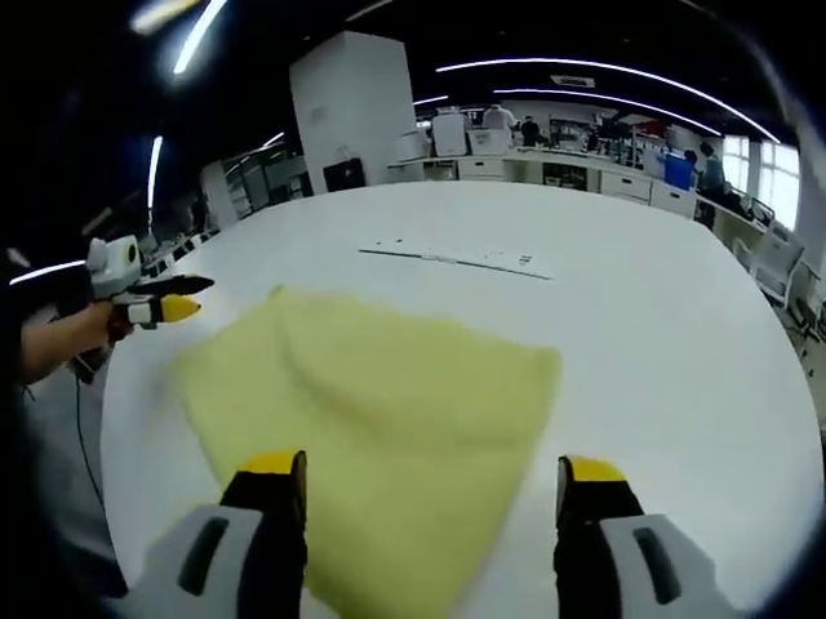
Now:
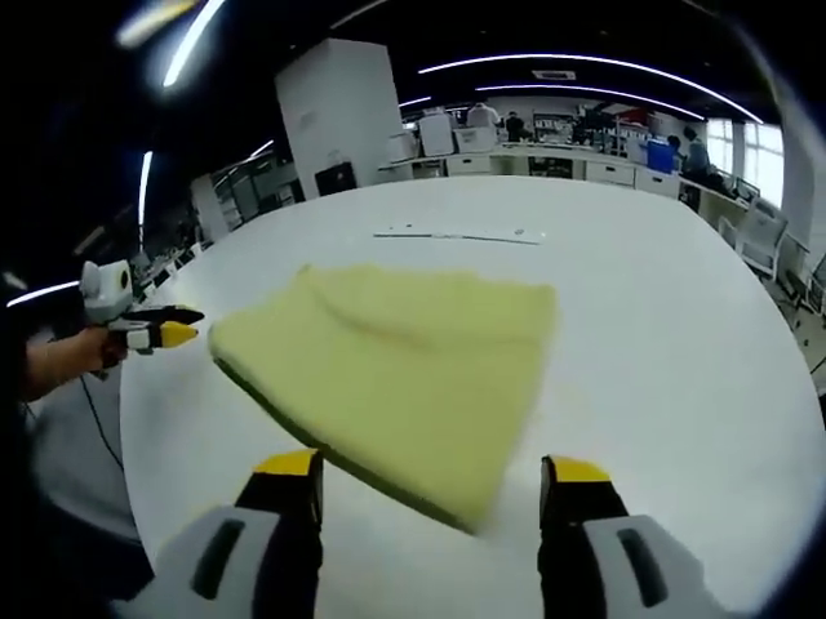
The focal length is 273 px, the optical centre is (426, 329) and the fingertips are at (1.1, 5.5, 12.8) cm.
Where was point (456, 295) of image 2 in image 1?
[433, 355]
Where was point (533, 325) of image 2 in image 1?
[524, 408]
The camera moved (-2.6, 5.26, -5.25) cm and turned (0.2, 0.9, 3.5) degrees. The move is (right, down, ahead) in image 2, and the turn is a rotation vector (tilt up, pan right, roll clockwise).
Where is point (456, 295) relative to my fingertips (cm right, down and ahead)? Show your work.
Match in image 1: (433, 355)
Lens distortion: small
With the camera's turn undone = (433, 355) rotated by (-0.2, -0.9, -3.5) degrees = (430, 356)
Shift in y = 356 - 295 = 61 px
Pixels from centre = 356 - 329 = 27 px
Depth = (focal length · move down - pixels from centre · move ahead) / shift = (273 · 5.26 - 27 · (-5.25)) / 61 = (1435.98 - (-141.75)) / 61 = 1577.73 / 61 = 25.9 cm
Right of the camera = (x - centre x) · depth / focal length = (456 - 426) · 25.9 / 273 = 2.8 cm
Down from the camera = (y - centre y) · depth / focal length = (295 - 329) · 25.9 / 273 = -3.2 cm
From the fingertips = (right, down, depth) - fingertips = (2.8, -3.2, 25.9) - (1.1, 5.5, 12.8) = (1.7, -8.7, 13.1) cm
Would the fingertips close on that exact spot? no
